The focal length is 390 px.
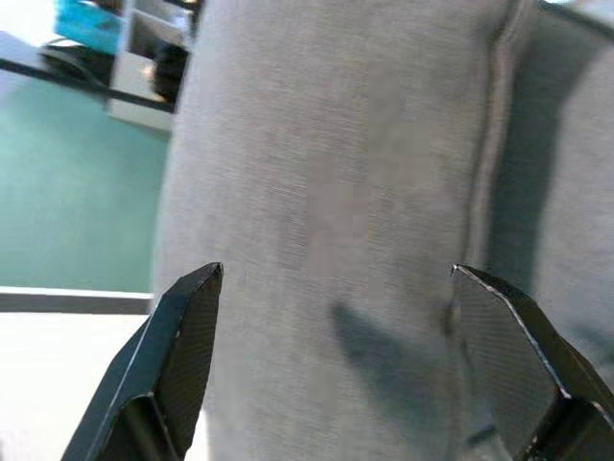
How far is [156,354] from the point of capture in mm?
72

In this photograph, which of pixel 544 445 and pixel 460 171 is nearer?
pixel 544 445

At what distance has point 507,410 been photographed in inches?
3.24

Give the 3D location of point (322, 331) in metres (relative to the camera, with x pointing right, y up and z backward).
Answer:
(0.007, -0.044, -0.162)

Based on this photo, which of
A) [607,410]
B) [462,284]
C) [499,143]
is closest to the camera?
[607,410]

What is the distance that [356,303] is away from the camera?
0.524ft

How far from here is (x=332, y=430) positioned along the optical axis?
160 millimetres

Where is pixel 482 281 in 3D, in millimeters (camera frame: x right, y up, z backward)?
(44, -14, -96)

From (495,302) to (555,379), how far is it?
0.072ft

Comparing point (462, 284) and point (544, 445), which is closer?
point (544, 445)

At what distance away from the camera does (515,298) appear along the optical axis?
87 millimetres

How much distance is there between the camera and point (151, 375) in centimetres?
6.8

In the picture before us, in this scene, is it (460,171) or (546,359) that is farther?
(460,171)

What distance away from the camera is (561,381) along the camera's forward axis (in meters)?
0.069

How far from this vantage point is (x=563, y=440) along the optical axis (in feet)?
0.228

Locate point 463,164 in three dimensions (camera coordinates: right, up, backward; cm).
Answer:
(7.2, 2.8, -17.6)

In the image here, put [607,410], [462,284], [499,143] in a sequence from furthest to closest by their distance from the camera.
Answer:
[499,143]
[462,284]
[607,410]

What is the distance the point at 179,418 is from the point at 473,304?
2.93 inches

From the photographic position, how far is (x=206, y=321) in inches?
3.81

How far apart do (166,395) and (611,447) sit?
76 mm

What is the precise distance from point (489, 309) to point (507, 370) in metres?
0.014

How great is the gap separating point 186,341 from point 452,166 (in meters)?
0.141
